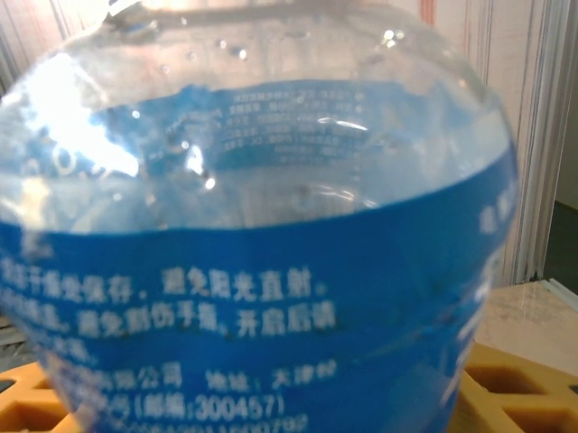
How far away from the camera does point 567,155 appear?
95.83 inches

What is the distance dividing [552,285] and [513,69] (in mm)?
471

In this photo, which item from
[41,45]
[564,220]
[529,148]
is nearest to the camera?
[41,45]

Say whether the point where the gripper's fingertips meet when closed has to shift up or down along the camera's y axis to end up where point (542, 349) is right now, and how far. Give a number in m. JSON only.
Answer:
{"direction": "down", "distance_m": 0.206}

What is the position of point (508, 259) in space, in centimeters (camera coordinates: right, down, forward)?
(52.1, 10.6, 83.1)

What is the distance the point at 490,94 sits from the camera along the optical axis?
2.273 feet

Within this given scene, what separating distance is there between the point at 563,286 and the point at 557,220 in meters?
2.127

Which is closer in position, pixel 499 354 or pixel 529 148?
pixel 499 354

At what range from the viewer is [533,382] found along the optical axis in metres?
0.064

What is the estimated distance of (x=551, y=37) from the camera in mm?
650

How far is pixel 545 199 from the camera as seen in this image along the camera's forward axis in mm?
757

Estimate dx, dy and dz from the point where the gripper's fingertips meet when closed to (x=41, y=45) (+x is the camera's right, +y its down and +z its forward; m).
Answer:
(-0.428, -0.329, 0.522)

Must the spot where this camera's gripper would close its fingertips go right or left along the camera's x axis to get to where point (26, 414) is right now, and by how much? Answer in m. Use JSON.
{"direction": "left", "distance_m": 0.044}

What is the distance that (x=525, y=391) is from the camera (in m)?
0.065

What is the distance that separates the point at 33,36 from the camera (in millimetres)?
609

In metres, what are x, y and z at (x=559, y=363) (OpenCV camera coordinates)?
(0.459, 0.251, 0.594)

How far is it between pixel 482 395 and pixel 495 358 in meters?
0.014

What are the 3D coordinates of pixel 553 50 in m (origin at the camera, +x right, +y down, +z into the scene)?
(0.495, -0.304, 0.656)

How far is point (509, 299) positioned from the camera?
75.5 centimetres

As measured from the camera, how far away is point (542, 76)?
677 mm

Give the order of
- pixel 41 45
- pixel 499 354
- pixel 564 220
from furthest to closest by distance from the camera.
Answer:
pixel 564 220 > pixel 41 45 > pixel 499 354

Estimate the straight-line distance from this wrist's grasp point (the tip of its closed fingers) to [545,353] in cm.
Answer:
72.3

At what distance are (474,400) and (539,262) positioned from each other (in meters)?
0.934

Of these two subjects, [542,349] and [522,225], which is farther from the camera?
[522,225]

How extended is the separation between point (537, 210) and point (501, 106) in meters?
0.248

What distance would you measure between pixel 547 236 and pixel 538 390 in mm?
899

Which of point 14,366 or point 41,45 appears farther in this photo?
point 14,366
